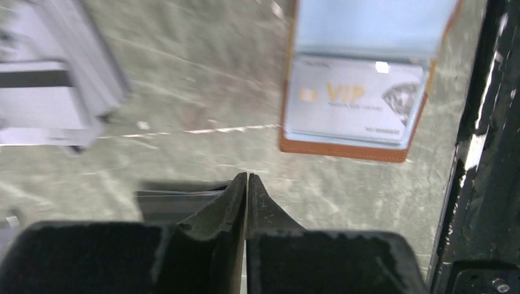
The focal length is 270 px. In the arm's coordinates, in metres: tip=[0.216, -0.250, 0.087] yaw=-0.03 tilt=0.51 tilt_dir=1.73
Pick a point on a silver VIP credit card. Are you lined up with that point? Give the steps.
Silver VIP credit card: pixel (356, 97)
Going straight down, the gripper lands at: (262, 134)
Offset right in the image ≈ 0.070 m
Offset up in the image ≈ 0.034 m
Image right, in the arm's axes = (cos(yaw), sin(yaw)) = (cos(-0.03), sin(-0.03)) = (1.000, -0.030)
Image up, in the arm's axes = (-sin(yaw), cos(yaw)) = (0.030, 1.000)
Move = offset right * image right + offset up * image up = 0.070 * (1.000, -0.030) + 0.034 * (0.030, 1.000) = (0.071, 0.032) m
Target = tip + move = (0.216, -0.250) + (0.071, 0.032) = (0.287, -0.218) m
Length of the move = sqrt(0.071^2 + 0.032^2) = 0.078 m
Lined up (within 0.02 m)? 0.078 >= 0.02, so no
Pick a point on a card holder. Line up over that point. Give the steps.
Card holder: pixel (358, 81)
Going straight down, the gripper lands at: (262, 134)
Offset right in the image ≈ 0.069 m
Offset up in the image ≈ 0.046 m
Image right, in the arm's axes = (cos(yaw), sin(yaw)) = (cos(-0.03), sin(-0.03)) = (1.000, -0.030)
Image up, in the arm's axes = (-sin(yaw), cos(yaw)) = (0.030, 1.000)
Move = offset right * image right + offset up * image up = 0.069 * (1.000, -0.030) + 0.046 * (0.030, 1.000) = (0.070, 0.044) m
Target = tip + move = (0.216, -0.250) + (0.070, 0.044) = (0.286, -0.206) m
Length of the move = sqrt(0.070^2 + 0.044^2) = 0.083 m
Lined up to begin with (within 0.02 m)? 0.083 >= 0.02, so no
